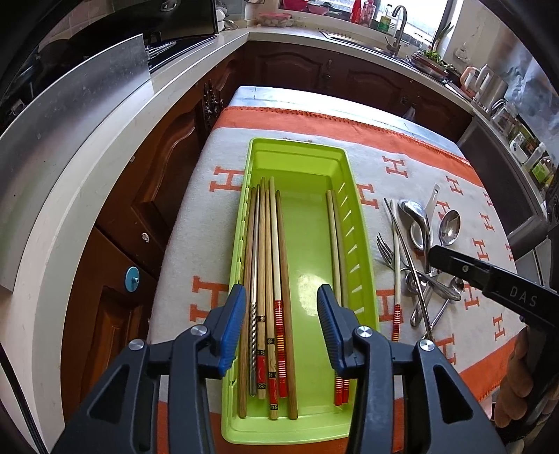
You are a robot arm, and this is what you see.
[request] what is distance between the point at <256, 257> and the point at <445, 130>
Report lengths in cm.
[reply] About 115.2 centimetres
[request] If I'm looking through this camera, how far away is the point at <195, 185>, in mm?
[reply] About 249 millimetres
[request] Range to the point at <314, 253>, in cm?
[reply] About 22.1 centimetres
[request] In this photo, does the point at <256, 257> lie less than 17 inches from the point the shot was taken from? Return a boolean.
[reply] True
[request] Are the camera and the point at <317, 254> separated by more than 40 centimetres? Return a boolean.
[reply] False
